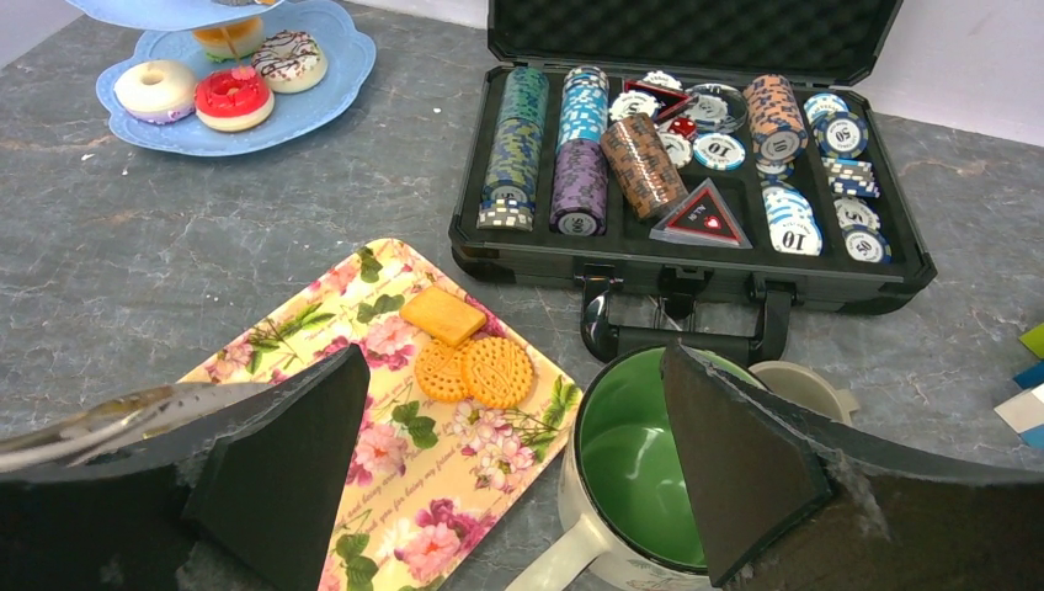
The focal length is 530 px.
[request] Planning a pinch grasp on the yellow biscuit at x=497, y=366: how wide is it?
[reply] 1.8 inches
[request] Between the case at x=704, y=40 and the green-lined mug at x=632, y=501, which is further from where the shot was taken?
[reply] the case
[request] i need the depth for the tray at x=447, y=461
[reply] 13.1 inches
